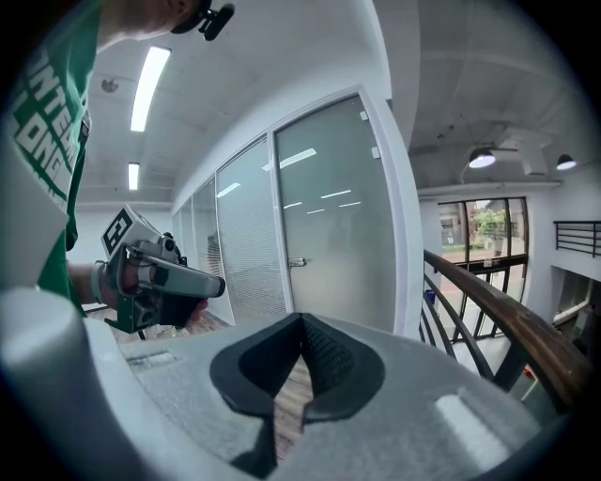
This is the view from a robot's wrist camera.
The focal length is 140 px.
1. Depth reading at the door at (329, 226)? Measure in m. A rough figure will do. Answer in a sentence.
The camera is 1.0 m from the door at (329, 226).
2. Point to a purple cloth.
I can't answer that: there isn't a purple cloth in the photo.
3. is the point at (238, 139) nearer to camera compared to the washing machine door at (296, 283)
I can't find the washing machine door in this picture.
